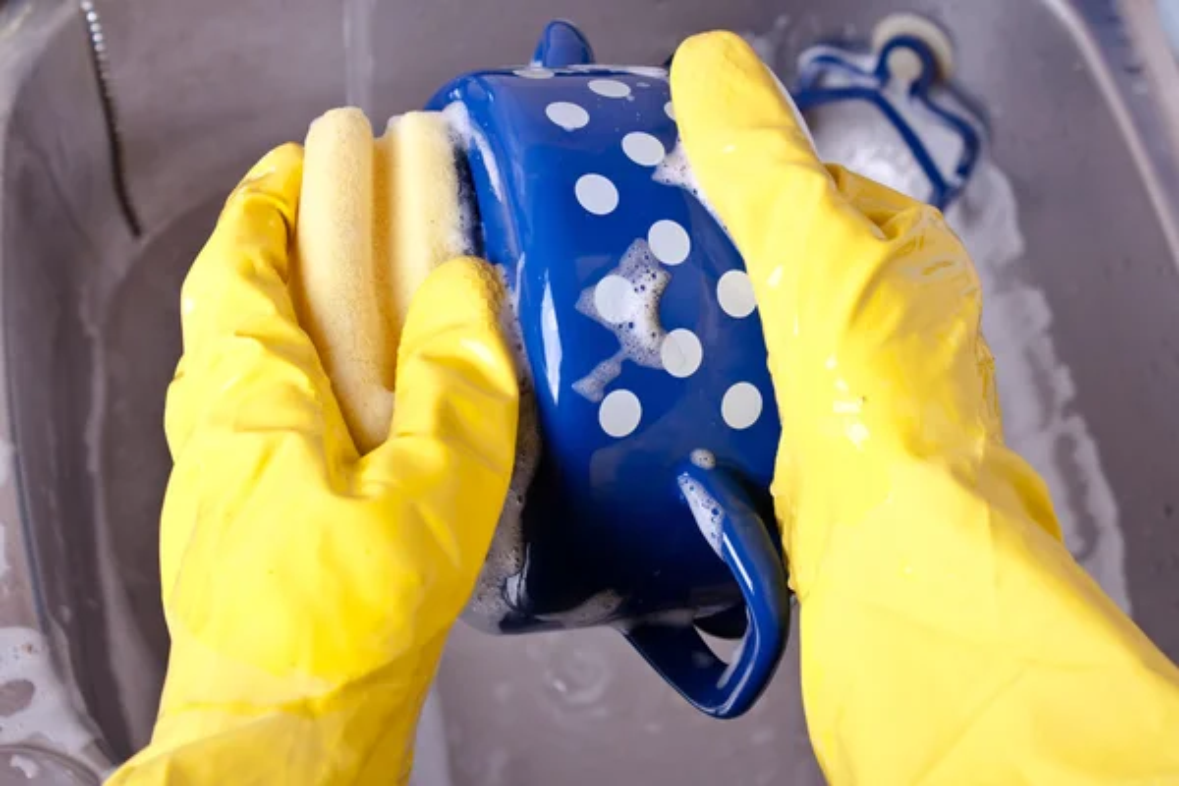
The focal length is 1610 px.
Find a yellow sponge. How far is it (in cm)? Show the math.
Position in the image: (370, 246)
Edge pixels: (358, 447), (390, 120)
Size in pixels = √((390 - 358)² + (447 - 120)²) = 329 px
Physical size ≈ 10.5 cm
Distance from the camera = focal length · physical size / size in pixels = 1610 · 10.5 / 329 = 51.4 cm
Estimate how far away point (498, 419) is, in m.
0.480
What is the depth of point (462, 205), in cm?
53.2
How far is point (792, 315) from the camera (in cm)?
47.6
